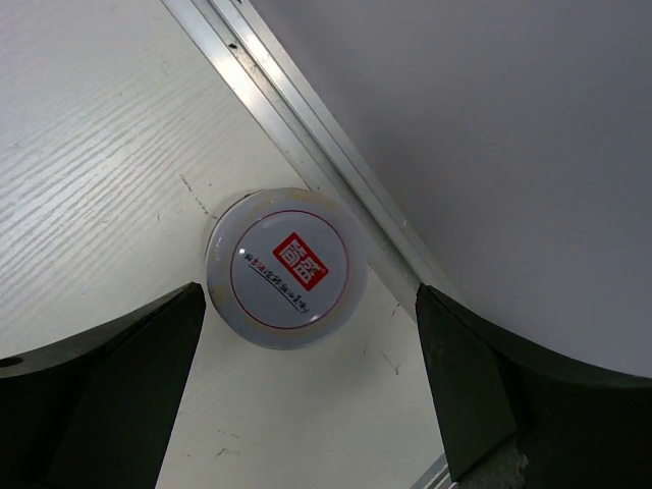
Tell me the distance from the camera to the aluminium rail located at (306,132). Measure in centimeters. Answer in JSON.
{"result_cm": 25.0}
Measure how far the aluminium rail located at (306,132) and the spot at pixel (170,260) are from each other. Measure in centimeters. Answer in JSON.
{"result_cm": 11.2}
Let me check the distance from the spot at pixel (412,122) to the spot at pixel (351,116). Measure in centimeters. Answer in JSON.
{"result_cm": 4.6}
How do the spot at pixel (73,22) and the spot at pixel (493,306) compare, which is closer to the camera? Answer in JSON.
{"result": "spot at pixel (73,22)"}
